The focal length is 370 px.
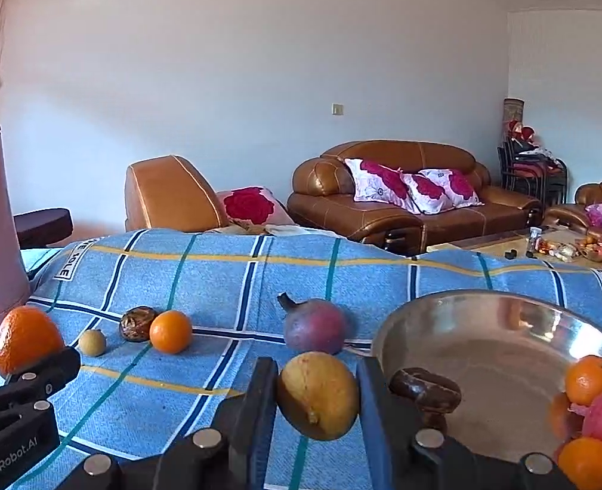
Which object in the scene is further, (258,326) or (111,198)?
(111,198)

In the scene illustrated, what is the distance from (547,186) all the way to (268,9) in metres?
3.111

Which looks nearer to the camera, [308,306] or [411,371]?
[411,371]

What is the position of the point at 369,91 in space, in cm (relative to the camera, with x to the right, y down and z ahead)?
(56.4, -131.4, 289.4)

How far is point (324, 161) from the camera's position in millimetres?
2671

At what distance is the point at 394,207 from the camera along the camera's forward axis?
2273mm

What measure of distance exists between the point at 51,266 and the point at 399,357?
43.7cm

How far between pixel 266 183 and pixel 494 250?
1692mm

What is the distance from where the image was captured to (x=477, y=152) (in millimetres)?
3670

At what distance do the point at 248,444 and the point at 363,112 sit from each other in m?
3.115

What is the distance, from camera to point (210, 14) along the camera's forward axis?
2.157 m

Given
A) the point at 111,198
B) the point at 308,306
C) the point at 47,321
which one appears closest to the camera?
the point at 47,321

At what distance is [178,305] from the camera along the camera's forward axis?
34.8 cm

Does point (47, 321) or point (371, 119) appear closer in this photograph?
point (47, 321)

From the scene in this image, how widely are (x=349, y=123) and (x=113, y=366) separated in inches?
114.07

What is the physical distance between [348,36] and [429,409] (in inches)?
122.20

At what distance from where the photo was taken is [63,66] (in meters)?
1.803

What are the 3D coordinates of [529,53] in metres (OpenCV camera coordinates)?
(2.737, -2.411, 3.396)

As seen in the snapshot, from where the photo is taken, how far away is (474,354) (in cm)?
27.5

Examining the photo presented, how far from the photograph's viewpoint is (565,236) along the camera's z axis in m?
1.784

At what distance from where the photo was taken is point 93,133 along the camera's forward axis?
2030 mm

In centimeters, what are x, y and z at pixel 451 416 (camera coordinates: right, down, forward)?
(10.3, 11.5, 21.5)

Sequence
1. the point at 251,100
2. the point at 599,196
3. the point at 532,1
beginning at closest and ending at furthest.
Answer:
the point at 251,100 < the point at 599,196 < the point at 532,1
